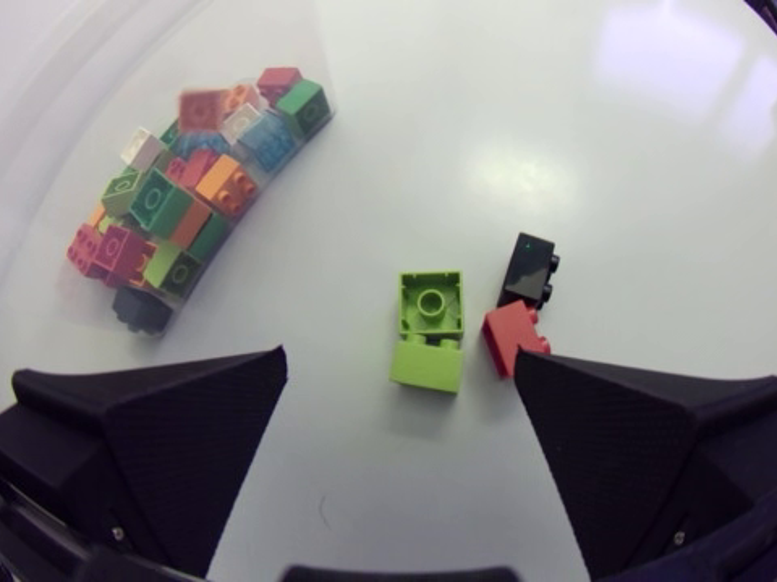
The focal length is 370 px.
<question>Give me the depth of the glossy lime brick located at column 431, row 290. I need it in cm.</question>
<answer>about 18.1 cm</answer>
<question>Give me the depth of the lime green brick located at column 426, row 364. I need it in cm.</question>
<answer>about 15.9 cm</answer>
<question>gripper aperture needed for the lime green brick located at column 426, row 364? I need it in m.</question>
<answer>about 0.019 m</answer>
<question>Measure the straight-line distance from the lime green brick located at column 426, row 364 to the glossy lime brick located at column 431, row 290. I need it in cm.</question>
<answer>about 3.9 cm</answer>
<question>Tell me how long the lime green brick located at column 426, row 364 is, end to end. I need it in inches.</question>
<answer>about 1.2 in</answer>
